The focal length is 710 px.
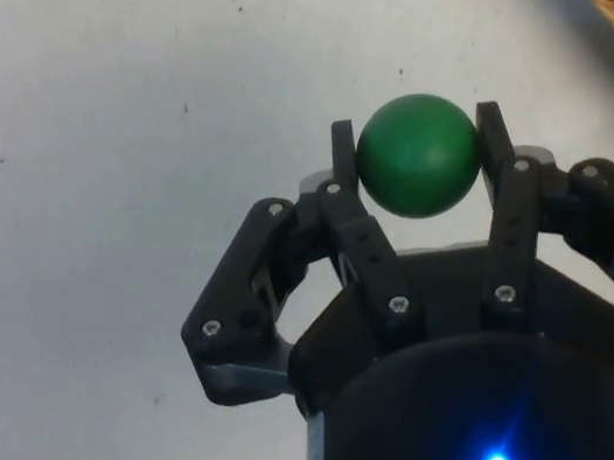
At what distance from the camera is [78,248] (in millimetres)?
467

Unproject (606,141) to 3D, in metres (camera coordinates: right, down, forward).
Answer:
(0.188, -0.055, 0.444)

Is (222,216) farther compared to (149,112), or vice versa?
(222,216)

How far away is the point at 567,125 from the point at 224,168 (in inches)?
8.39

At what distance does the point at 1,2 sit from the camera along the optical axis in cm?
37.7

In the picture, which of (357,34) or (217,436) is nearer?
(357,34)

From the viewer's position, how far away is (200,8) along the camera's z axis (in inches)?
15.08

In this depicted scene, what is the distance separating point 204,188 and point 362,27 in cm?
13.8

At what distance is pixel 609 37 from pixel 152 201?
288 mm

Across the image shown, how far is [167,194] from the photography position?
0.45m

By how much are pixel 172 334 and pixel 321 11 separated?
0.25 metres

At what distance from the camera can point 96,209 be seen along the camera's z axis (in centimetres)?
45.1

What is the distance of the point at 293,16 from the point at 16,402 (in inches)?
14.16

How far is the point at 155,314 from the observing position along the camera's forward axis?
503mm

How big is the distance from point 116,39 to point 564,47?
0.25 meters

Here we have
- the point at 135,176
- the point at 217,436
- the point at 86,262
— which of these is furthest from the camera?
the point at 217,436

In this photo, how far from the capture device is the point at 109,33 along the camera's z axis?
38.8 centimetres

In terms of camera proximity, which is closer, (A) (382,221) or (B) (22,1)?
(B) (22,1)

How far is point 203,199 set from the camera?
0.45 m

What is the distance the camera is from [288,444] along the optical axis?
59.2cm

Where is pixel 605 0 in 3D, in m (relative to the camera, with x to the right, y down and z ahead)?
(0.142, -0.109, 0.338)

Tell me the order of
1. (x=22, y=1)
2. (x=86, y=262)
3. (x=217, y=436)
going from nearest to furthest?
(x=22, y=1)
(x=86, y=262)
(x=217, y=436)

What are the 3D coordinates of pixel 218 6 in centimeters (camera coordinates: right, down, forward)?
(-4.7, -11.9, 38.3)
